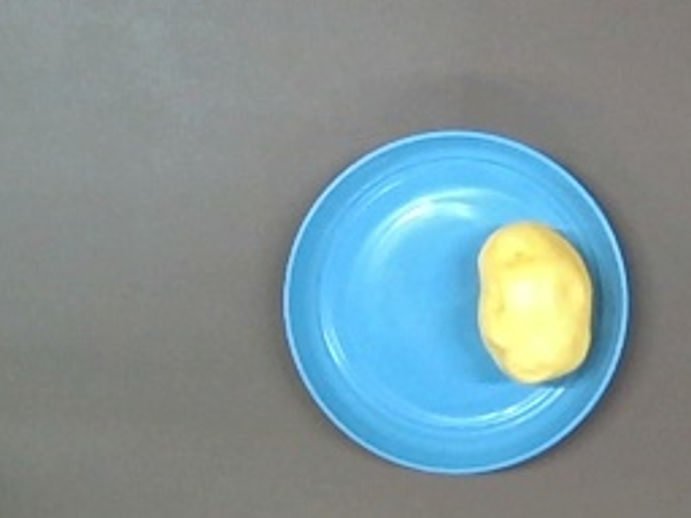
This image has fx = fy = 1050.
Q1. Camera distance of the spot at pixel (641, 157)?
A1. 0.596 m

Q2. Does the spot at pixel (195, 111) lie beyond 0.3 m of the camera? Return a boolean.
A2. True

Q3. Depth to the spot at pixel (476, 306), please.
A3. 0.617 m

